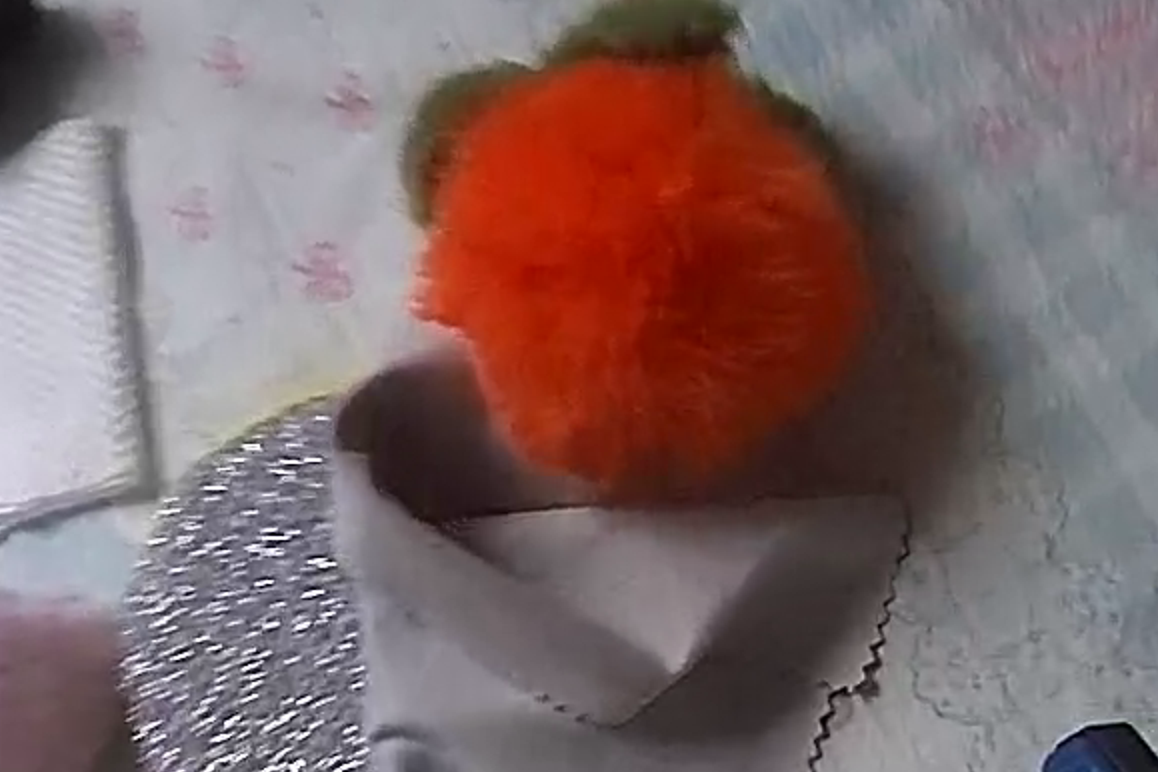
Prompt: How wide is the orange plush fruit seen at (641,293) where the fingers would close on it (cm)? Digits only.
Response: 6.6

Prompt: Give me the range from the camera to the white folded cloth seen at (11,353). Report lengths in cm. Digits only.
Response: 30.1

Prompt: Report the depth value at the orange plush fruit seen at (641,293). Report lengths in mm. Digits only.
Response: 176

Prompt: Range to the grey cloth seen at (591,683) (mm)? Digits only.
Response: 201

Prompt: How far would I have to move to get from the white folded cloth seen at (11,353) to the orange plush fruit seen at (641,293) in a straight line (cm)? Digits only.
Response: 19.5

